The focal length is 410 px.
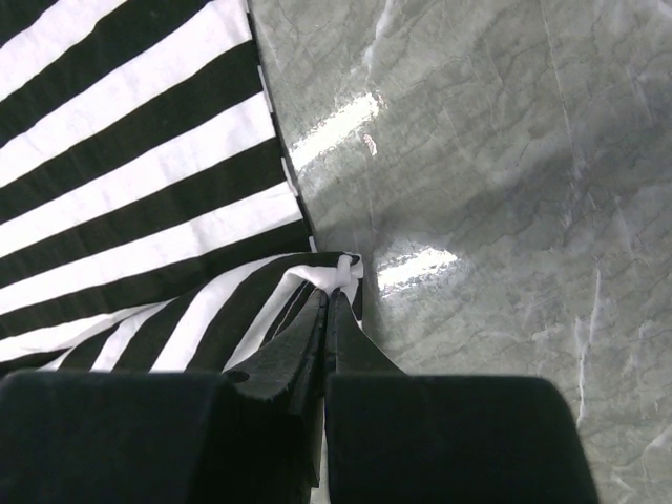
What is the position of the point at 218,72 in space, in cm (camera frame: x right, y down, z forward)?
(-5.4, -7.6, 17.6)

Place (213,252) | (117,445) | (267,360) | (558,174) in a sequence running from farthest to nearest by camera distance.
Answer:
(213,252) → (558,174) → (267,360) → (117,445)

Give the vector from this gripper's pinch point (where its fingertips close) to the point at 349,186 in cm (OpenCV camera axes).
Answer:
(0.7, -4.6, 2.7)

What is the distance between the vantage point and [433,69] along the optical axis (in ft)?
0.486

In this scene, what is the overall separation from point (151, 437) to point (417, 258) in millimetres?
155

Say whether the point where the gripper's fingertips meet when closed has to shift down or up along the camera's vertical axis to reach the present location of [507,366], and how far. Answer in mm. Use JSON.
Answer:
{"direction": "down", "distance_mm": 34}

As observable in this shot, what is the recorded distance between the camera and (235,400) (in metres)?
0.039

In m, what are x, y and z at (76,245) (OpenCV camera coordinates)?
(-0.166, -0.003, 0.252)

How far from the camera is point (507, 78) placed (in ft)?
0.463

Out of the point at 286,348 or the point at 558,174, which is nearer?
the point at 286,348

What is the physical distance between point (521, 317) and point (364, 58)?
0.122 m

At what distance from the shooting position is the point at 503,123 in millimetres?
147

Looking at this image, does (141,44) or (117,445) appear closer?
(117,445)

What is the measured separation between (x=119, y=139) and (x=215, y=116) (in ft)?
0.202

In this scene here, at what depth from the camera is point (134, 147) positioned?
0.677ft

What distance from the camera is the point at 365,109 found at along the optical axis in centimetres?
16.1

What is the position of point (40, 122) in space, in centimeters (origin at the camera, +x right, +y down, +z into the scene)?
(-16.6, -7.0, 22.2)

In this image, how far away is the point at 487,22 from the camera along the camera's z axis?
0.137 m

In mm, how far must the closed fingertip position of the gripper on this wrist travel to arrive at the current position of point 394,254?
45

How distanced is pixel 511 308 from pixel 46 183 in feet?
0.859

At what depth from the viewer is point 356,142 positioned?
16.8cm

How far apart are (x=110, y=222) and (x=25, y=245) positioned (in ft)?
0.283

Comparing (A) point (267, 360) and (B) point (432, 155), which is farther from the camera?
(B) point (432, 155)

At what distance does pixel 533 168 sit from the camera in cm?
14.9

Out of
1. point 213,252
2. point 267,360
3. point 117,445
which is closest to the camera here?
point 117,445

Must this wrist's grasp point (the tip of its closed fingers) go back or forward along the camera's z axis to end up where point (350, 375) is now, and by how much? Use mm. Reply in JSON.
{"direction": "back", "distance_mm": 115}

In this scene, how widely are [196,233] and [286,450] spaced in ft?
0.576
